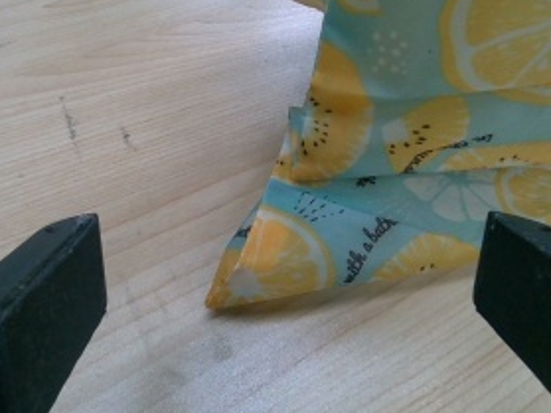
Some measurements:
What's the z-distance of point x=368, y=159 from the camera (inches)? around 5.9 in
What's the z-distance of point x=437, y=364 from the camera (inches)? around 5.3 in
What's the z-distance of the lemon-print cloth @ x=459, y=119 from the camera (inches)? around 5.9 in
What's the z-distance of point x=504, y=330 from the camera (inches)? around 3.6 in
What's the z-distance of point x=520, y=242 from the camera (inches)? around 3.4 in
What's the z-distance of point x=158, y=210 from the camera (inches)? around 6.4 in
